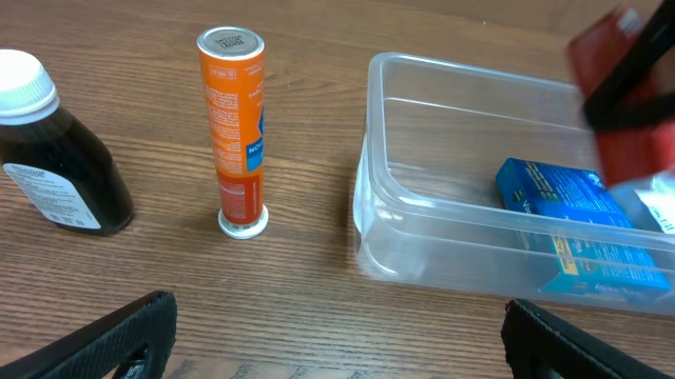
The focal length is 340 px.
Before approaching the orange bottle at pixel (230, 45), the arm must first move 4.4 centimetres to the left and 6.4 centimetres up.
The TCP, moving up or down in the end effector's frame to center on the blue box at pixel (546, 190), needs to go 4.3 centimetres down.
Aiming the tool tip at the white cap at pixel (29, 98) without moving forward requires 13.6 centimetres to the left and 4.3 centimetres up.
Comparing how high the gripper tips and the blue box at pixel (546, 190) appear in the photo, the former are lower.
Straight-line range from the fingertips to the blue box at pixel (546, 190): 23.6 centimetres.
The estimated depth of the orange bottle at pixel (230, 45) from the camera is 14.1 centimetres.
